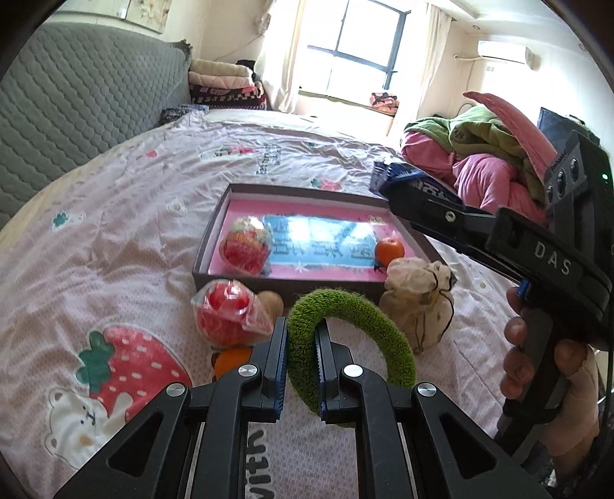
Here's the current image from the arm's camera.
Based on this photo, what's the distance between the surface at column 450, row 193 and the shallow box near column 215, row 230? 26.0 cm
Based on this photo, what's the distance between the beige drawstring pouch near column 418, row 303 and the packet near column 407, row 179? 12.8 cm
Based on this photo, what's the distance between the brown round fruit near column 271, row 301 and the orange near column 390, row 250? 17.0 cm
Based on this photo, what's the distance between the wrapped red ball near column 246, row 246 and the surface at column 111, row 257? 18.5 cm
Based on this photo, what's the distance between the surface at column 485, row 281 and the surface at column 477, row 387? 23.0 cm
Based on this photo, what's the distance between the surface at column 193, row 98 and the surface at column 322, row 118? 163.4 cm
